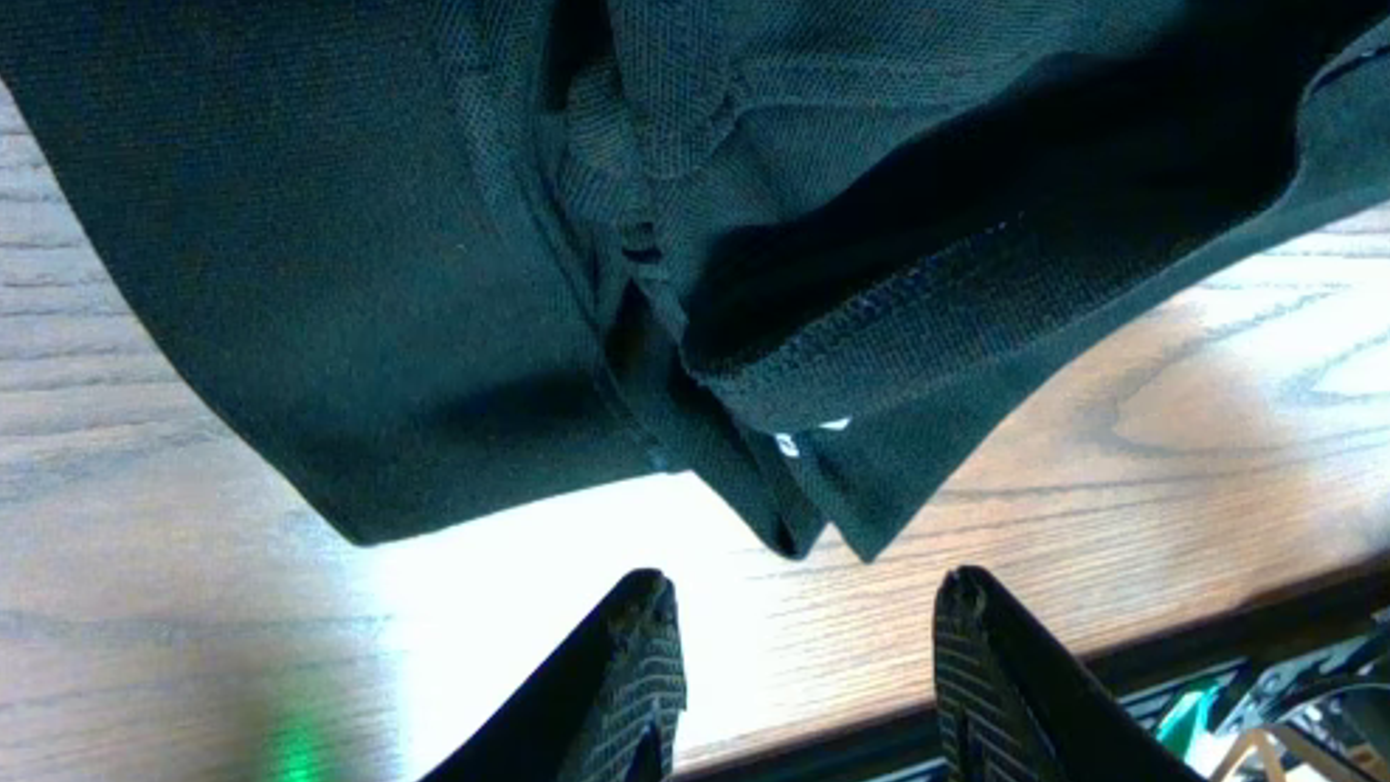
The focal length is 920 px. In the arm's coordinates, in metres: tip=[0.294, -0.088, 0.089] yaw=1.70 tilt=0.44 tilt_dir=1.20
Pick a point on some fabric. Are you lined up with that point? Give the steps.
Fabric: pixel (642, 125)
Spot straight below the gripper: (625, 224)
Error right in the picture ≈ 0.004 m
Error up in the picture ≈ 0.021 m
Picture right, in the arm's axes = (cos(yaw), sin(yaw)) = (cos(1.70), sin(1.70)) = (-0.129, 0.992)
Picture up, in the arm's axes = (-sin(yaw), cos(yaw)) = (-0.992, -0.129)
Move = error right * picture right + error up * picture up = 0.004 * (-0.129, 0.992) + 0.021 * (-0.992, -0.129) = (-0.021, 0.001) m
Target = tip + move = (0.294, -0.088) + (-0.021, 0.001) = (0.273, -0.087) m
Distance to move = sqrt((-0.021)^2 + 0.001^2) = 0.021 m
Lined up (within 0.02 m)? 0.021 >= 0.02, so no
